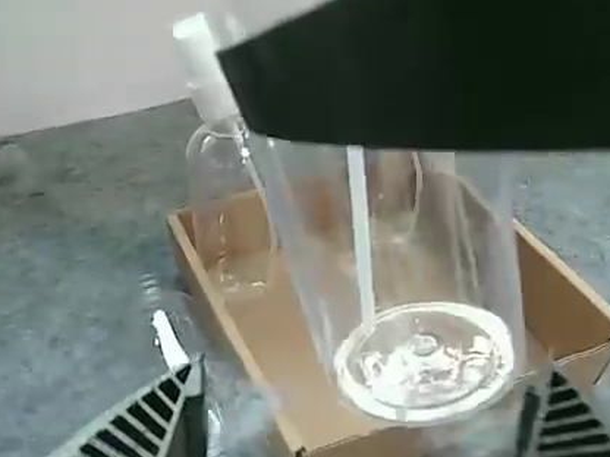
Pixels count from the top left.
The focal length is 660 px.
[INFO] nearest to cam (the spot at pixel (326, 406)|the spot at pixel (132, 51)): The spot at pixel (326, 406)
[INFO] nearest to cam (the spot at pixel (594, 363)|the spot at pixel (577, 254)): The spot at pixel (594, 363)
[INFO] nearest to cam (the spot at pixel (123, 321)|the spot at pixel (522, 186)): The spot at pixel (123, 321)
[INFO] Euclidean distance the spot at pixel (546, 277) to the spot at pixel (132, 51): 304 mm
